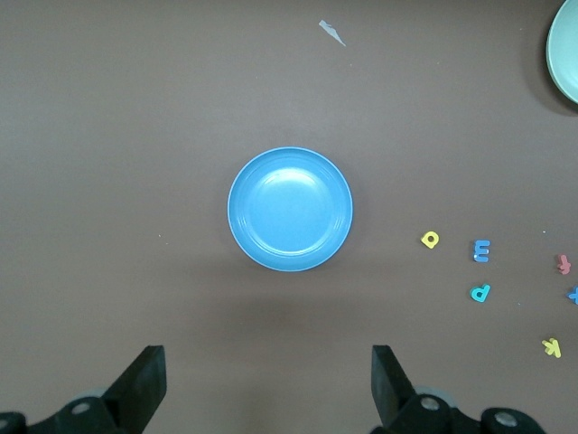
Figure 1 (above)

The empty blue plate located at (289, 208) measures 20 centimeters across.
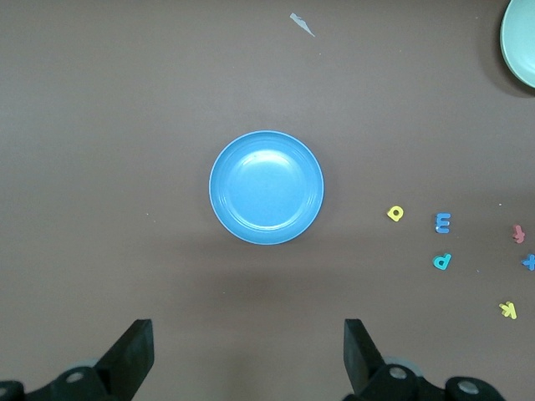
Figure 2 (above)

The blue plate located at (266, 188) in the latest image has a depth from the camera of 58 centimeters.
